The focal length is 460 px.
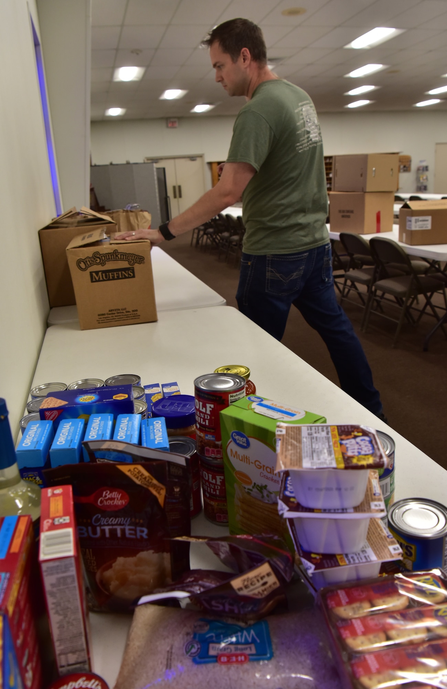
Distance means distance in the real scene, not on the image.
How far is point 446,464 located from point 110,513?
76.2 inches

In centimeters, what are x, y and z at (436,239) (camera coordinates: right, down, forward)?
(149, -73, 325)

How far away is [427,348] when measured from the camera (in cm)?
346

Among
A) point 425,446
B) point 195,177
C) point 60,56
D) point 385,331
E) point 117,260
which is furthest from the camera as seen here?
point 195,177

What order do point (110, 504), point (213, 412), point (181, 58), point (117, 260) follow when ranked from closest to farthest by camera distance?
point (110, 504), point (213, 412), point (117, 260), point (181, 58)

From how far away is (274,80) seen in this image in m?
1.80

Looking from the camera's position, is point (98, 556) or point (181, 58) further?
point (181, 58)

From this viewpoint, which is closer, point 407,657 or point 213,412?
point 407,657

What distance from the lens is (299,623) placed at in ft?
1.66

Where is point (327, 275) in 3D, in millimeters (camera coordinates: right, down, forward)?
(439, -292, 1954)

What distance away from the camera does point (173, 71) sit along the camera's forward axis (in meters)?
7.68

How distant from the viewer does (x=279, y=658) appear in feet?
1.54

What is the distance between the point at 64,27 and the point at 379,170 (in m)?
2.43

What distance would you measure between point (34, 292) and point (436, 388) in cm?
240

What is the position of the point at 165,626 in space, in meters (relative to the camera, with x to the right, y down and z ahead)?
(-0.07, 0.31, 0.52)

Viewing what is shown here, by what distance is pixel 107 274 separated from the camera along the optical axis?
1.59 meters

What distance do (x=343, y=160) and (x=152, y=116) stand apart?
9.96 metres

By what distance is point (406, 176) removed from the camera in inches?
573

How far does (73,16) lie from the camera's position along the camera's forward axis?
306 cm

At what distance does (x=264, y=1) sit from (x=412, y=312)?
12.3 feet

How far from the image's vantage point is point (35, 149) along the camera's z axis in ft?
6.93

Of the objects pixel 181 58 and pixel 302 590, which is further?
pixel 181 58

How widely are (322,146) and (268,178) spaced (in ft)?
0.93
